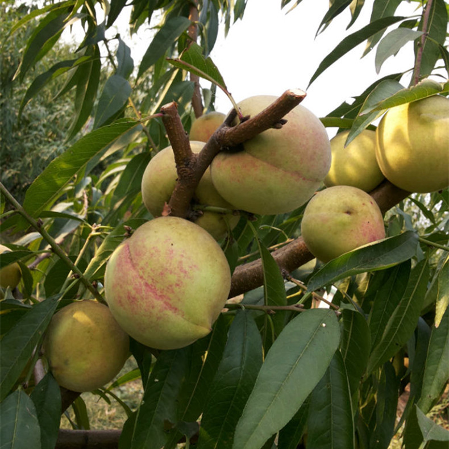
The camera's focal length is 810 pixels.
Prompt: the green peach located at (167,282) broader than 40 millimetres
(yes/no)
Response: Yes

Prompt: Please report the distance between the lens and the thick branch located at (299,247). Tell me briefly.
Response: Looks like 560 millimetres.

